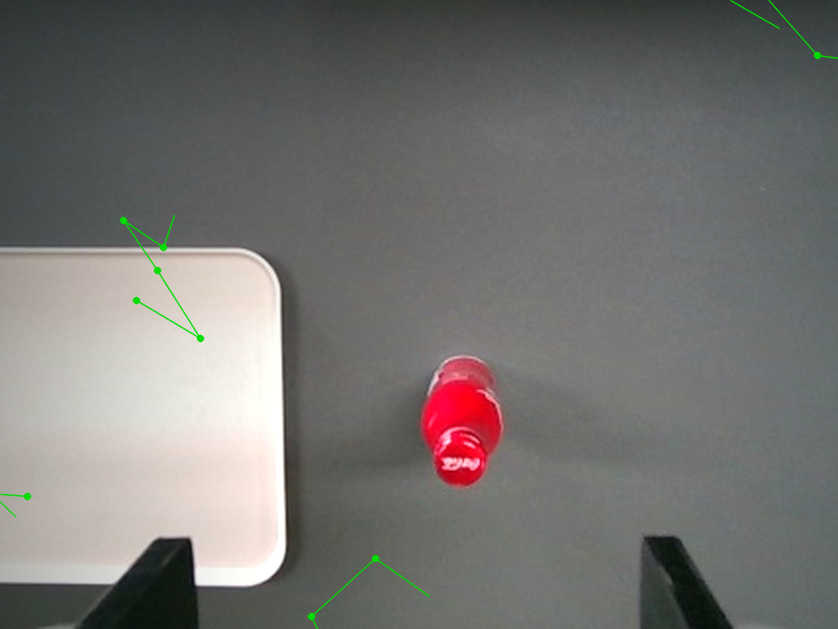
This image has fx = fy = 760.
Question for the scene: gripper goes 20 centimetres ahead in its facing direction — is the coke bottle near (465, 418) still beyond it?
Yes.
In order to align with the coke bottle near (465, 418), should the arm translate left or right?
Right.
